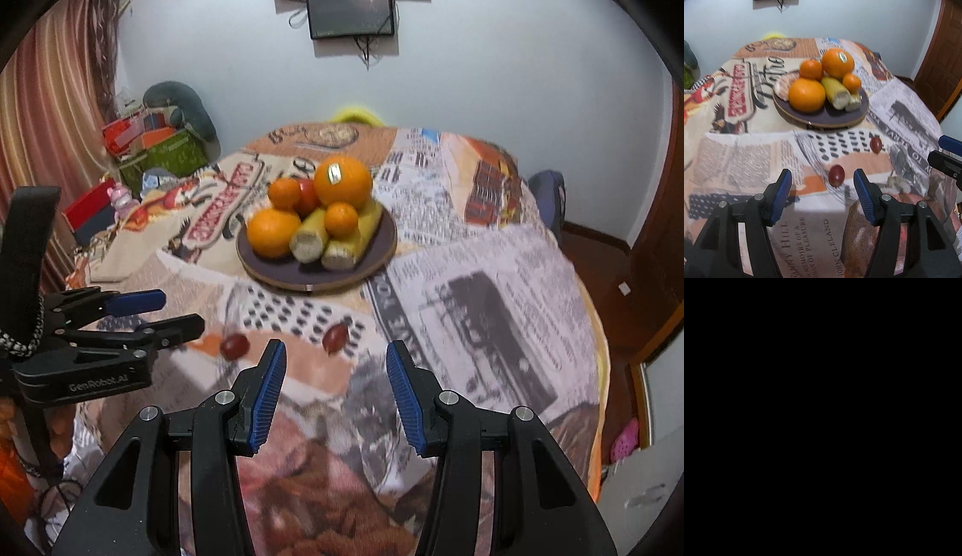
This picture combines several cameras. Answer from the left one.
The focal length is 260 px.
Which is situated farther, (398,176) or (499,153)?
(499,153)

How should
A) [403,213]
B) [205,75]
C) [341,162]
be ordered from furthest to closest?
[205,75] > [403,213] > [341,162]

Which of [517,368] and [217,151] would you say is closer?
[517,368]

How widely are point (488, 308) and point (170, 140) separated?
1666mm

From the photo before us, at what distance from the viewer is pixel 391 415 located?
185mm

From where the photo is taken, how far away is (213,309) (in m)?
0.26

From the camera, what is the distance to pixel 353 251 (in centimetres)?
26.2

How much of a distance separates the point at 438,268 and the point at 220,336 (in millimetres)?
237

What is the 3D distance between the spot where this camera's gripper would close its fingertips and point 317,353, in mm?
99

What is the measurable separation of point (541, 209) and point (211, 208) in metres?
1.35

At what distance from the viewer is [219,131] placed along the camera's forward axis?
1.34 metres

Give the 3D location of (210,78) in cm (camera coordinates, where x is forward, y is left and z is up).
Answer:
(107.5, 72.9, 120.5)

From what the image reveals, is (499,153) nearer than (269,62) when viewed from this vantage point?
Yes

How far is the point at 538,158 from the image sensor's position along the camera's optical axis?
0.98 meters

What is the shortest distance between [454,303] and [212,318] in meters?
0.25

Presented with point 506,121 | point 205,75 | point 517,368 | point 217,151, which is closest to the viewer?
point 517,368

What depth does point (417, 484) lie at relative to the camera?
145 millimetres

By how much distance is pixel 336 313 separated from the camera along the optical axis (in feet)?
0.82

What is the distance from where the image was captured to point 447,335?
22.7 cm

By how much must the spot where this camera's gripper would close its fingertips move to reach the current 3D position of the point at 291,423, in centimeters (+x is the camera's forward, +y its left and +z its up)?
(5.2, 3.4, -7.0)

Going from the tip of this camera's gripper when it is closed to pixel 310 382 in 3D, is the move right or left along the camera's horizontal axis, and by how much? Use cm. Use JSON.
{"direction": "left", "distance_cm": 2.0}

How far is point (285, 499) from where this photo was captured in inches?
5.33

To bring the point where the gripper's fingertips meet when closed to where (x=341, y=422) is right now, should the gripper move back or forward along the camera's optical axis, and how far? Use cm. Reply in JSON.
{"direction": "forward", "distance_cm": 5.4}

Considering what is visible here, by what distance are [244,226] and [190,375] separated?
196mm

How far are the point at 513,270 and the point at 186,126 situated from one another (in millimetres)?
1732

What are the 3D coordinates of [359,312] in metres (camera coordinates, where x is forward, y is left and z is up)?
(0.252, -0.024, -0.027)

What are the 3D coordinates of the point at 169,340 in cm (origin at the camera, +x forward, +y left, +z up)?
(13.9, 10.3, -3.5)
